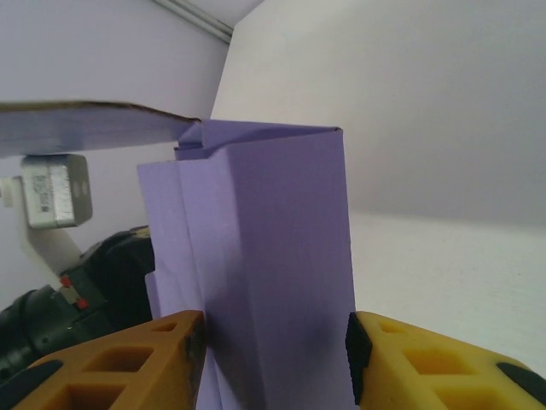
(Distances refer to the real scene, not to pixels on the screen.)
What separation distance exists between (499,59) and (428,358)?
268 mm

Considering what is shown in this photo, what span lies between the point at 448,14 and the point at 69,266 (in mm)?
369

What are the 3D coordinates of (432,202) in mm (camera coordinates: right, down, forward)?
(127, -2, 268)

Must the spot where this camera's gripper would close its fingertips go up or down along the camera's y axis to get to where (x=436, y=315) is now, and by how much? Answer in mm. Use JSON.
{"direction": "down", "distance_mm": 46}

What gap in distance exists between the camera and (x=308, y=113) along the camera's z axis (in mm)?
442

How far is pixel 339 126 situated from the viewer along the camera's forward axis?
1.265 ft

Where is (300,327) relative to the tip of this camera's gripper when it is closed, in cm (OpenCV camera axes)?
(0.6, -0.1, 0.1)

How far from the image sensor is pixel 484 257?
0.744 feet

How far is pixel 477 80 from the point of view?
26.2 cm

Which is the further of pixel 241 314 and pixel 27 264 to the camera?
pixel 27 264

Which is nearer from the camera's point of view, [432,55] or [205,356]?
[205,356]

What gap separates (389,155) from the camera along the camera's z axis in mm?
315

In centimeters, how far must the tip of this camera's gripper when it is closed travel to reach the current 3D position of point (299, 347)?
0.7

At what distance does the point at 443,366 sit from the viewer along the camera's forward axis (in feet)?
0.230

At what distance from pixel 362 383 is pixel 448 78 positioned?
0.284m

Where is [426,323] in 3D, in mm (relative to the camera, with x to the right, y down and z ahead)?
(114, 89, 248)

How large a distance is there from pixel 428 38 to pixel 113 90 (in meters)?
0.561

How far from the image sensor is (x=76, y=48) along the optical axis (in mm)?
597

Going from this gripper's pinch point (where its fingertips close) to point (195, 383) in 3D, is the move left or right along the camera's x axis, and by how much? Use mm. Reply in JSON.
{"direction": "left", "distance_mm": 22}

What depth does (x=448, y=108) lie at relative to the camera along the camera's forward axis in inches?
10.89

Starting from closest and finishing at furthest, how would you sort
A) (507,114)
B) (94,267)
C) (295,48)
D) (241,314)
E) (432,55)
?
(241,314) → (94,267) → (507,114) → (432,55) → (295,48)

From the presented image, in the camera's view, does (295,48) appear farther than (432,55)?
Yes

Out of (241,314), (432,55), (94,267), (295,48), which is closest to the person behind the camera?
(241,314)

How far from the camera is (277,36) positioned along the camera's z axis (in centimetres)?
57.7

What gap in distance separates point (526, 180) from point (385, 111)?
0.491ft

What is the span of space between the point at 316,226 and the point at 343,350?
0.044 meters

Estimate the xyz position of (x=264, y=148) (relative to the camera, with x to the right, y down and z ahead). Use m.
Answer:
(-0.003, -0.014, 0.083)
